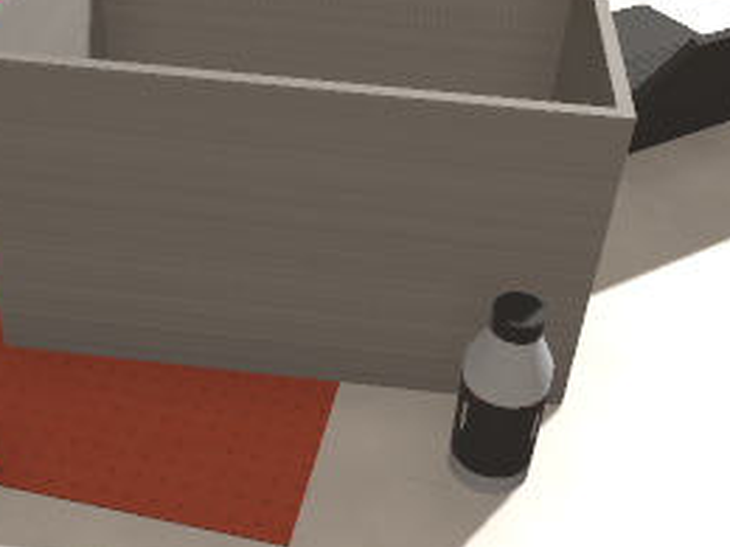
(1) Could you tell me how far apart pixel (619, 267) and the bottle seen at (501, 396) really are?
Solution: 27.8 centimeters
(2) Tell me how far into the scene pixel (12, 208) sits, measured from the camera.
Solution: 63.2 centimeters
(3) camera to the bottle seen at (501, 396) distance pls
Solution: 58.4 centimeters
(4) What is the Euclidean distance between pixel (346, 410) and pixel (282, 290)?
Solution: 9.4 centimeters
(5) Let me know how far beyond pixel (63, 214) pixel (259, 46) sits along the viewing direction.
Solution: 19.5 centimeters
(6) how far away is pixel (282, 290) from the camera in this shot
Solution: 65.4 centimeters
(7) How far does pixel (26, 211) sit from pixel (259, 46)?
Solution: 27.1 centimeters
